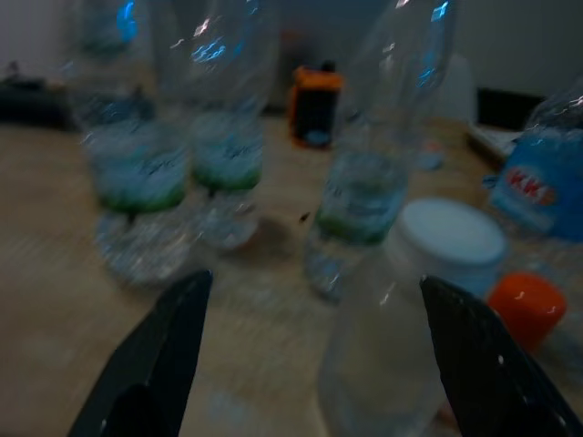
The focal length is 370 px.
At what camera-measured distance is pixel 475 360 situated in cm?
8.1

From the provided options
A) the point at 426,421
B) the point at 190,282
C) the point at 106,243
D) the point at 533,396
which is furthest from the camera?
the point at 106,243

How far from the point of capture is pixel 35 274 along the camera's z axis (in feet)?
0.82

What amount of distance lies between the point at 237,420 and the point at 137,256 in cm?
12.3

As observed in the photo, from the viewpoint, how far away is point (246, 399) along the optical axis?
19.7 centimetres

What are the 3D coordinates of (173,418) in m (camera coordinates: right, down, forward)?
(-0.026, 0.044, 0.077)

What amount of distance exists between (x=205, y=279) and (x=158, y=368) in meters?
0.03

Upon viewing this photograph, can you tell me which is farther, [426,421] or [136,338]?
[426,421]

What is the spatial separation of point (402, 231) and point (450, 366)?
5.5 centimetres

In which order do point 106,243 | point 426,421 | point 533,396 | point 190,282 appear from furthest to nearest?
1. point 106,243
2. point 426,421
3. point 190,282
4. point 533,396

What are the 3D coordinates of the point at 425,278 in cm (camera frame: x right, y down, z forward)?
(4.6, 2.2, 12.5)

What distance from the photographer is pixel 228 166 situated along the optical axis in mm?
254

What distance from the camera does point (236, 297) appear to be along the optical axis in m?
0.26

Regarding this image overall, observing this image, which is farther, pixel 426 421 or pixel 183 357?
pixel 426 421

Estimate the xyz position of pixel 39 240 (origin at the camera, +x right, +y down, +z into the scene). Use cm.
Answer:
(-19.5, 2.0, 27.7)

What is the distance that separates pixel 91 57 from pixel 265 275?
17.9cm

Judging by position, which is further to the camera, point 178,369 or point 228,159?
point 228,159

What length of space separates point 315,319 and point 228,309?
2.39 inches

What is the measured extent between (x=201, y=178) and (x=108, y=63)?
0.10 metres

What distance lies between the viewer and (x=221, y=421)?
0.607 feet

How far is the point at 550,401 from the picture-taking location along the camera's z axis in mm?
65

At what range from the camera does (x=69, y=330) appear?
0.727ft

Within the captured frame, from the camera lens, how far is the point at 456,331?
89 millimetres
